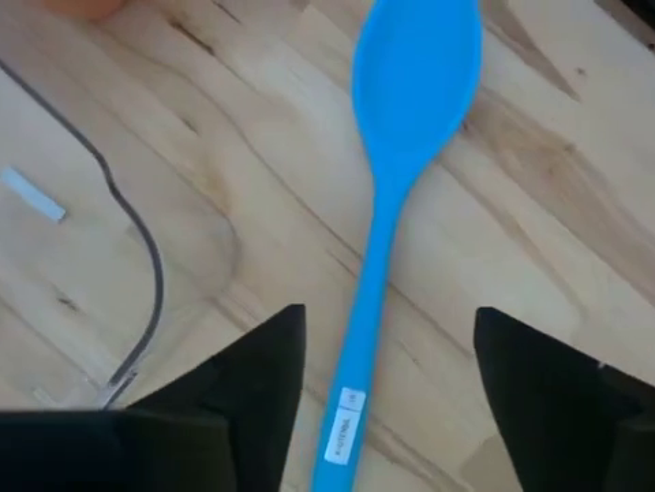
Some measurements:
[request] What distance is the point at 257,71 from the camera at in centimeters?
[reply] 22.9 centimetres
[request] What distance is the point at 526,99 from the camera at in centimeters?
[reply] 21.4 centimetres
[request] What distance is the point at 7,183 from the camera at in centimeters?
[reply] 24.9 centimetres
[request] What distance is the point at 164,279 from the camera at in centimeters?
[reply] 24.3 centimetres
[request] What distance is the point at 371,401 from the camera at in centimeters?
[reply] 23.4 centimetres
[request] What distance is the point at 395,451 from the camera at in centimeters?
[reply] 23.4 centimetres
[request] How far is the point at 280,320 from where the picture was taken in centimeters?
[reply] 9.6 centimetres
